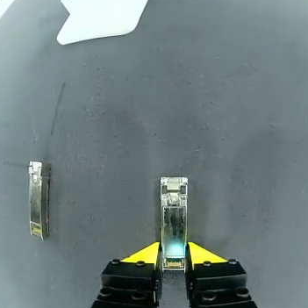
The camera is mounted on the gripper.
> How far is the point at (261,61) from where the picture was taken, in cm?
11 cm
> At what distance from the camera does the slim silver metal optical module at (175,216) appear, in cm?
10 cm
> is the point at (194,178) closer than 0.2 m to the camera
yes
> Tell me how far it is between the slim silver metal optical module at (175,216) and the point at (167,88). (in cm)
8 cm
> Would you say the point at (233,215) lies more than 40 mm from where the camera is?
yes
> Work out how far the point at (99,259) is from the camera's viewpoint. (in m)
0.11 m
